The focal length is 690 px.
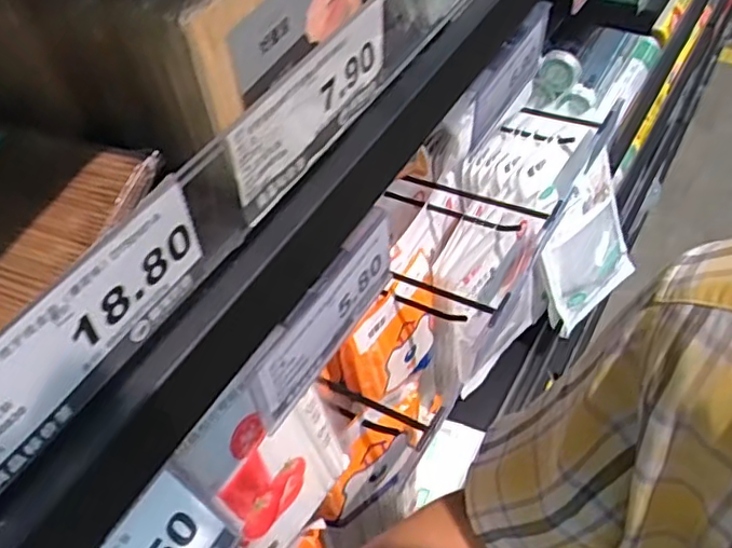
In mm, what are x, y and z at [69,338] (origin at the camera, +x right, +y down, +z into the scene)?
(-76, 16, 176)

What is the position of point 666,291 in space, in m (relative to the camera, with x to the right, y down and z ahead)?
(0.126, 0.007, 0.287)

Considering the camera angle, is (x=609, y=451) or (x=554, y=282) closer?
(x=609, y=451)

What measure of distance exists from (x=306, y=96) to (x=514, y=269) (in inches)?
24.65

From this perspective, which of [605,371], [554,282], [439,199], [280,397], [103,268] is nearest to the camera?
[103,268]

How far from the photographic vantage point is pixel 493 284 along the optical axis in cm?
81.5

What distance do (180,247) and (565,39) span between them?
0.743 m

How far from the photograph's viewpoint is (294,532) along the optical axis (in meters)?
0.536

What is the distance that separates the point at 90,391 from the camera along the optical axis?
0.620ft

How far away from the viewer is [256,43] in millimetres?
221

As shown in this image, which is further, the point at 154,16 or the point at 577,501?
the point at 577,501

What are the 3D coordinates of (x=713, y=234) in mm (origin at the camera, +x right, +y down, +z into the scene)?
(1056, -120, 2087)

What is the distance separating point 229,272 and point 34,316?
69 millimetres

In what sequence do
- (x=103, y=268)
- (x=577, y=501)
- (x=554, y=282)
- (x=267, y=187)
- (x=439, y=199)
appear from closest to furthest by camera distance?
(x=103, y=268), (x=267, y=187), (x=577, y=501), (x=439, y=199), (x=554, y=282)

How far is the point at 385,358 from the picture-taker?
727mm

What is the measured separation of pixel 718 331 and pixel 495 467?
198 mm

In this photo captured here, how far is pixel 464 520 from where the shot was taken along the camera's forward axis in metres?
0.443

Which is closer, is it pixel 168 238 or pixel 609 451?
pixel 168 238

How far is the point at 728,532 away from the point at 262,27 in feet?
0.876

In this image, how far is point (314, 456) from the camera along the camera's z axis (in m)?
0.523

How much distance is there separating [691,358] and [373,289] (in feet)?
0.447

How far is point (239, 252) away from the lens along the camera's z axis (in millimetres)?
227

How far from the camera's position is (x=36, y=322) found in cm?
16.4
